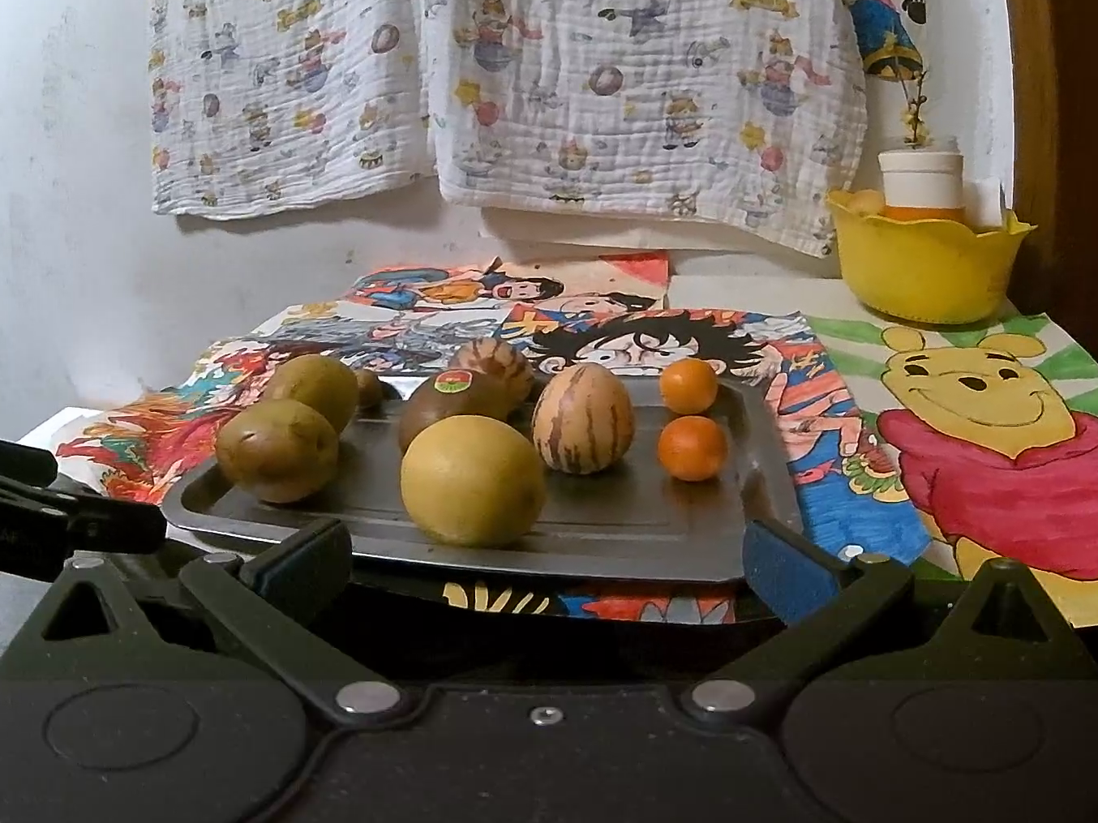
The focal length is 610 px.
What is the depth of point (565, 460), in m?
0.294
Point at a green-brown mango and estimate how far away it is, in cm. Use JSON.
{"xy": [279, 451], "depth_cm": 26.4}
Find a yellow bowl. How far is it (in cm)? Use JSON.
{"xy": [926, 264], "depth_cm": 42.7}
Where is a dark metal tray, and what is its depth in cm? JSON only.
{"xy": [760, 467], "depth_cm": 27.1}
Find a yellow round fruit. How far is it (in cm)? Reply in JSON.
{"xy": [472, 479], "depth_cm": 22.4}
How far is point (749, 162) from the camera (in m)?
0.583
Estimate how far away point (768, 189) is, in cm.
58.7
